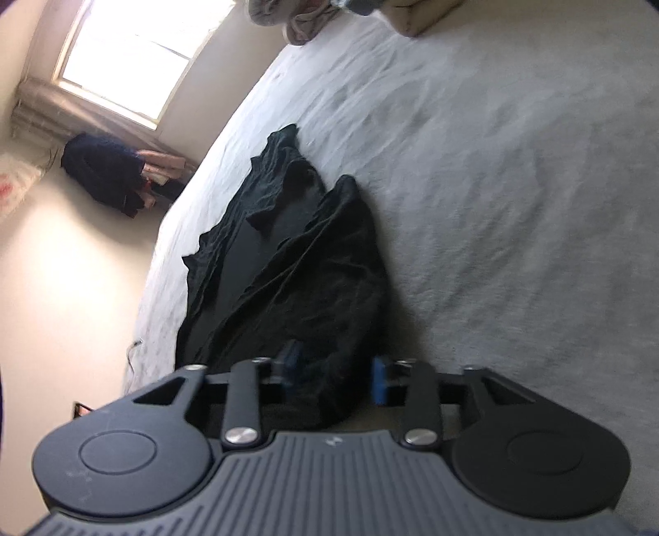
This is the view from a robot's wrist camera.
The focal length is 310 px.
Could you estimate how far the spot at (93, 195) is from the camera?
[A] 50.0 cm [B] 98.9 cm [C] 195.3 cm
[C]
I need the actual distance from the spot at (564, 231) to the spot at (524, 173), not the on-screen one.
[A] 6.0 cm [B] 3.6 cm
[B]
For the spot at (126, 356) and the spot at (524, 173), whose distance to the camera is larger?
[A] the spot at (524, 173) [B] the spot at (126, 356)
[B]
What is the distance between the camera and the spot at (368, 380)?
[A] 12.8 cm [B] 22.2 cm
[A]
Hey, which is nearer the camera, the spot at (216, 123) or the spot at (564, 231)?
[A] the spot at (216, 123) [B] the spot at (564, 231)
[B]
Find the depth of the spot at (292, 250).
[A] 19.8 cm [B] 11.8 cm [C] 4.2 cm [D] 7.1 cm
[A]
